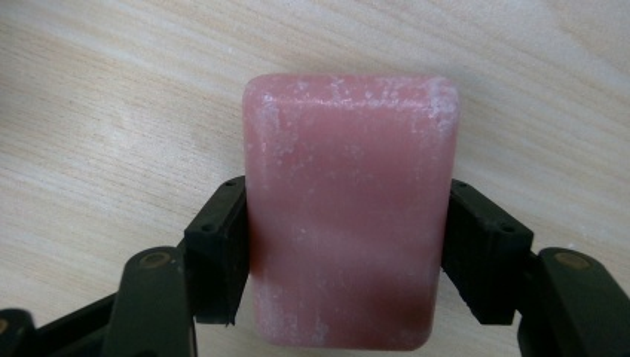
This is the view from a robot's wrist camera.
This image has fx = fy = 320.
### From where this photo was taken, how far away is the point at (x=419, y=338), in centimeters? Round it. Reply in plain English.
Looking through the camera, the point at (x=419, y=338) is about 9 centimeters away.

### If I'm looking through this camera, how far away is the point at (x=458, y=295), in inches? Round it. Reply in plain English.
The point at (x=458, y=295) lies at roughly 5 inches from the camera.

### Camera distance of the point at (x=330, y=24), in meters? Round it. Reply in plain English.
From the viewpoint of this photo, the point at (x=330, y=24) is 0.10 meters away.

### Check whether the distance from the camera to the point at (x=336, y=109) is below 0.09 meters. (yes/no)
Yes

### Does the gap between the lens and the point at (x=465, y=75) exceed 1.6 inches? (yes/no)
Yes

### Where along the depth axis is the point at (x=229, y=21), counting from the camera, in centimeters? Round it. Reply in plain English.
The point at (x=229, y=21) lies at roughly 10 centimeters from the camera.

